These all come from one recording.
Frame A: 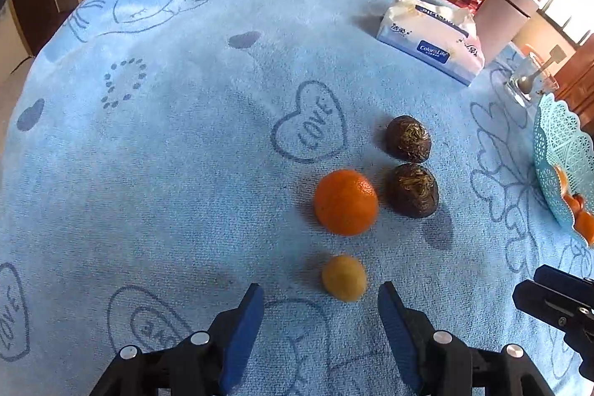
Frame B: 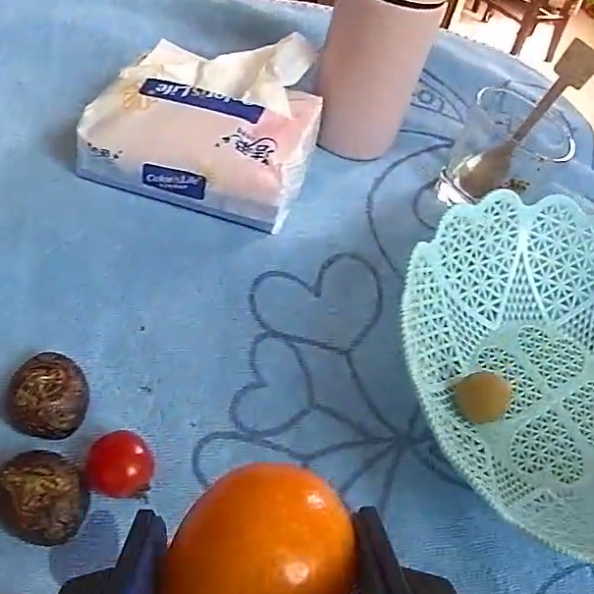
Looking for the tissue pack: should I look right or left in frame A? right
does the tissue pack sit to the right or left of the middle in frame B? left
